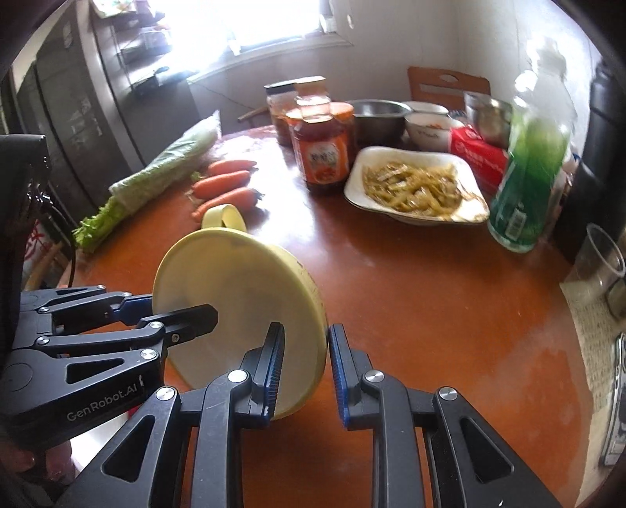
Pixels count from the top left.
What's the length of the vector from the spot at pixel 327,204 to the spot at pixel 241,128 in inches? Digits only.
49
distance the spot at pixel 498,231 and the spot at pixel 262,392
In inches, please. Digits only.
11
Tell me how far into the scene the spot at pixel 422,384 sits, measured from the camera. In inches, please. Digits only.
6
What's the distance to the spot at pixel 241,128 from the camera position in inches? Digits only.
48
What's the distance to the spot at pixel 498,231 from the camera position in inches? Digits only.
8
Which is at less depth: the spot at pixel 421,186 or the spot at pixel 327,204?
spot at pixel 421,186
The spot at pixel 259,100 and the spot at pixel 262,392: which of them is farther from the lens?
spot at pixel 259,100
